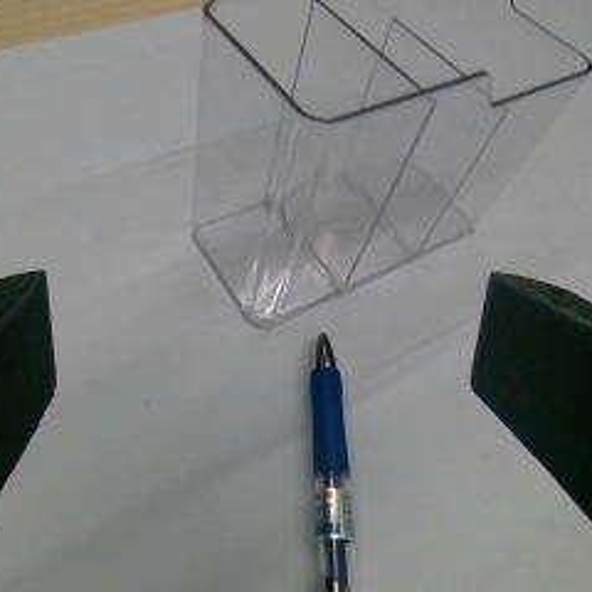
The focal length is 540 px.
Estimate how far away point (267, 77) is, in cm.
13.9
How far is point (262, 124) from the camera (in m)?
0.15
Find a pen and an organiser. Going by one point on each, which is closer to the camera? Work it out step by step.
Pen: pixel (326, 378), depth ≈ 19.4 cm
Organiser: pixel (381, 107), depth ≈ 13.9 cm
Depths: 13.9 < 19.4
Closer: organiser
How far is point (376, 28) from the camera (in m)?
0.20
